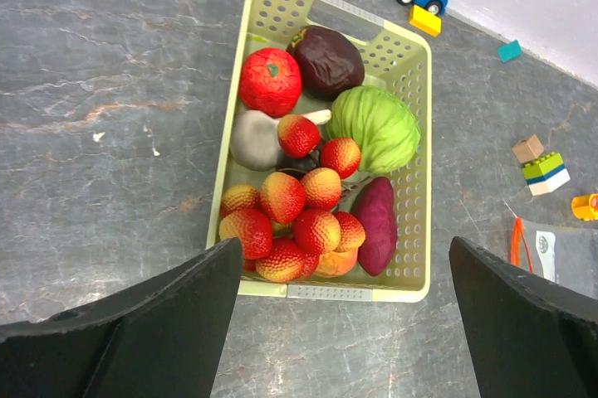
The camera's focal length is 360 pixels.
The side offset from the fingertips to the red fruit at <269, 80> works out to 72 mm to the left.
Given the basket at <325, 292> and the cabbage at <375, 128>, the closer one to the gripper is the basket.
The approach depth from the fingertips to the red fruit at <269, 80> is about 218 mm.
